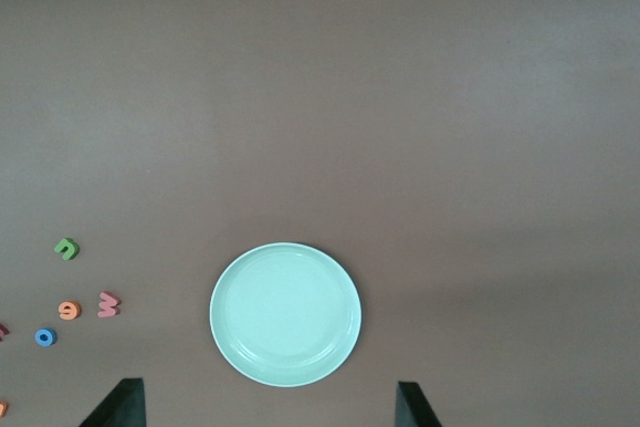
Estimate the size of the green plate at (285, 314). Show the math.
True span ≈ 20.0 cm
Opposite edges: (209, 315), (362, 315)
Span in the image = 362 - 209 = 153 px
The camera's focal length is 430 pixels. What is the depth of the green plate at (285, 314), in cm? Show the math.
Distance = focal length · true span / span in the image = 430 · 20.0 / 153 = 56.2 cm
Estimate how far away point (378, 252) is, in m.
0.565
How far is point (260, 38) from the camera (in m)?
0.524
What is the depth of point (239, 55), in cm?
52.8
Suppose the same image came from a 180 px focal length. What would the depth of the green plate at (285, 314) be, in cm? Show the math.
Distance = focal length · true span / span in the image = 180 · 20.0 / 153 = 23.5 cm
